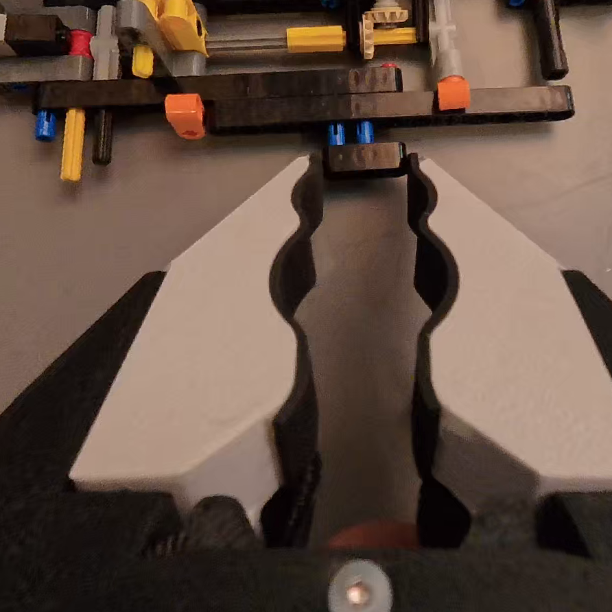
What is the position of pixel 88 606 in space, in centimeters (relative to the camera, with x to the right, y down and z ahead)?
(-1.8, 2.5, 5.6)

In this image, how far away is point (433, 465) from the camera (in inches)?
3.12

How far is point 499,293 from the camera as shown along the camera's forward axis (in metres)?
0.087

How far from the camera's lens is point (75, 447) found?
0.073 metres

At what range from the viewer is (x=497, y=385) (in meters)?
0.074

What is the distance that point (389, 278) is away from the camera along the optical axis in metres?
0.156

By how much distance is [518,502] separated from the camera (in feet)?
0.204

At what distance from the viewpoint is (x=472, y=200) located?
0.107 m

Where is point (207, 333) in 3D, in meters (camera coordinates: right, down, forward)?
(-0.014, 0.003, 0.085)

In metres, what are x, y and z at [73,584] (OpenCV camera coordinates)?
(-0.022, 0.026, 0.062)

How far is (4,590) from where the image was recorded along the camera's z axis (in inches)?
2.44

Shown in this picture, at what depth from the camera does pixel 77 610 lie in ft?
0.183
